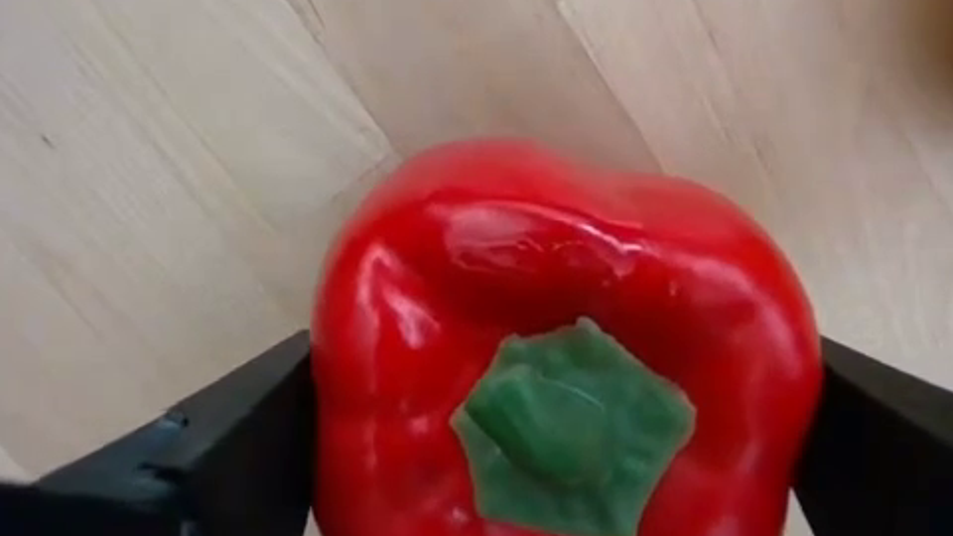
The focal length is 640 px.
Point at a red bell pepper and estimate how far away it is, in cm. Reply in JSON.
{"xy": [564, 380], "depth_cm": 8.1}
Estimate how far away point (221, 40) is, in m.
0.14
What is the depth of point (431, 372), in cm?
8.2
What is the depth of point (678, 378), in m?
0.08
